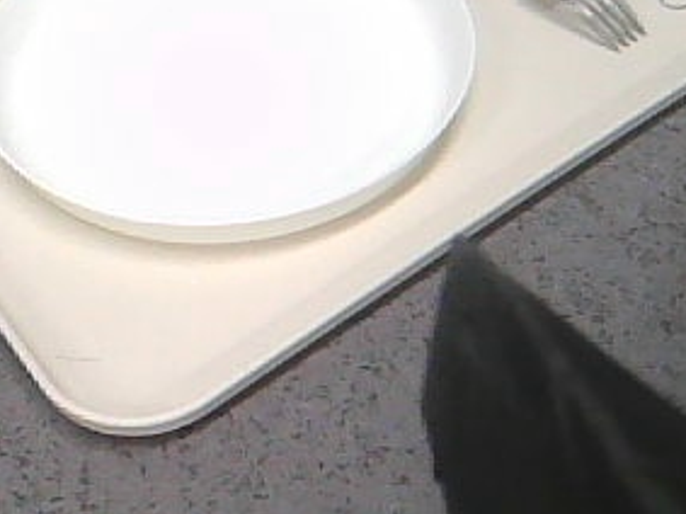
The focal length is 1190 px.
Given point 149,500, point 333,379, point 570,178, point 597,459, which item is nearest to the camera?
point 597,459

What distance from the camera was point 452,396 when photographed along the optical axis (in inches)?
4.51

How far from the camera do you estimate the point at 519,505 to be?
101 millimetres

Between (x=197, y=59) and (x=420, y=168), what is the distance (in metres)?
0.10

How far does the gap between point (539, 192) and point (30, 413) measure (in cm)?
17.8

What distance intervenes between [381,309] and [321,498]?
0.214 feet

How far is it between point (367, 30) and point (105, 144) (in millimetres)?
112

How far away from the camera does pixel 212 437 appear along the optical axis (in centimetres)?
34.4

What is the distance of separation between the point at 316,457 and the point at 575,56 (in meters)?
0.19

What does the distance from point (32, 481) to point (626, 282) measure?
18.5cm

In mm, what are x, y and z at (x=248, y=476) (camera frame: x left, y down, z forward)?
(26, 59, 336)

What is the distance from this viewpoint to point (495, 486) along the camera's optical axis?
10.5cm

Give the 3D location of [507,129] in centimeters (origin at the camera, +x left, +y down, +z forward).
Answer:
(-5.7, -4.5, 42.3)

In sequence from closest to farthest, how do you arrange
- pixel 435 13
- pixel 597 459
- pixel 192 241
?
1. pixel 597 459
2. pixel 192 241
3. pixel 435 13

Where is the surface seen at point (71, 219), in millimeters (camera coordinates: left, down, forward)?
(91, -12, 397)

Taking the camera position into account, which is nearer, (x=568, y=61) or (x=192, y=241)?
(x=192, y=241)

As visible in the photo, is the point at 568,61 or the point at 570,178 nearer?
the point at 570,178

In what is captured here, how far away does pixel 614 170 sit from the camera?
1.349 ft

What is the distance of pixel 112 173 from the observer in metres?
0.41

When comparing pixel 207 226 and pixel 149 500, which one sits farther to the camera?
pixel 207 226

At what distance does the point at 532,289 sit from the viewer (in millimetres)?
382

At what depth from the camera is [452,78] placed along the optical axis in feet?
1.38

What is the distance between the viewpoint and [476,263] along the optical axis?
112 mm
